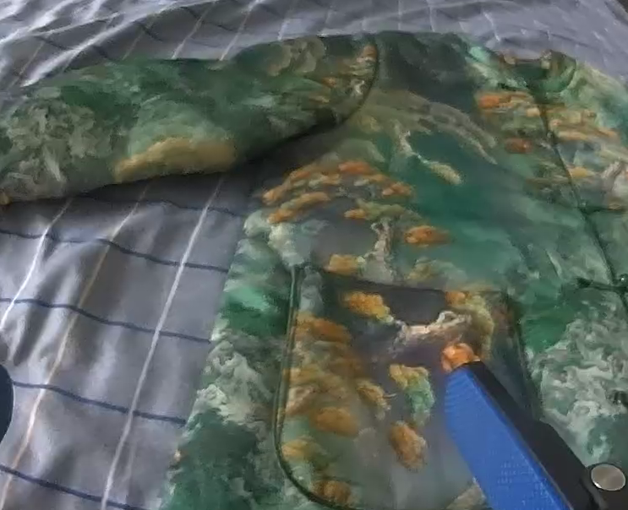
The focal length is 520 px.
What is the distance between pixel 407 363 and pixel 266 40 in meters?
0.411

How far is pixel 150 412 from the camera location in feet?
0.805

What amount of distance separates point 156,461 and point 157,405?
31 millimetres

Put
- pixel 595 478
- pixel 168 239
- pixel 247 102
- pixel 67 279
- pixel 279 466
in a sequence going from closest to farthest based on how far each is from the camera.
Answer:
pixel 595 478 → pixel 279 466 → pixel 67 279 → pixel 168 239 → pixel 247 102

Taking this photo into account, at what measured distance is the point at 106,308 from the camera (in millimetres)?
277

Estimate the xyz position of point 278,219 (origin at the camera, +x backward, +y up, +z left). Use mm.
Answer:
(-324, 22, 22)

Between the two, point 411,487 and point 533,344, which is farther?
point 533,344

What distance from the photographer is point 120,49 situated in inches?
18.28

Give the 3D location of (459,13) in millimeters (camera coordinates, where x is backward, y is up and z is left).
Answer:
(-697, 352, -230)

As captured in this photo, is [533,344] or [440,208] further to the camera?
[440,208]

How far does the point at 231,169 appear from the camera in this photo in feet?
1.222

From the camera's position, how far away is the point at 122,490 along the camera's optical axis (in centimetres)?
21.6

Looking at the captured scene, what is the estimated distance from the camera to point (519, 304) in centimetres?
30.0

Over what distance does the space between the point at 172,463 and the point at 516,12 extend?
2.755 ft

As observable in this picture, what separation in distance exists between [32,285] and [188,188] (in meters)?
0.131

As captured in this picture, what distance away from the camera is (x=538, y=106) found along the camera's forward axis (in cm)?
50.2

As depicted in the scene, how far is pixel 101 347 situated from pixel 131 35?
36.1cm

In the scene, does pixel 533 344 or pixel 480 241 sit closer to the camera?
pixel 533 344

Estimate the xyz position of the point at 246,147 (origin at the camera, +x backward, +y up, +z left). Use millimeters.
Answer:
(-358, 76, 47)

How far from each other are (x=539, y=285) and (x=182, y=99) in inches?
11.57

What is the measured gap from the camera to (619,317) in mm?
303

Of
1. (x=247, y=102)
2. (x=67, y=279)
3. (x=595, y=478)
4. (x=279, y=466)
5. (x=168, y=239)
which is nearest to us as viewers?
(x=595, y=478)

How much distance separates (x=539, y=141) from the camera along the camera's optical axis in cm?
45.7
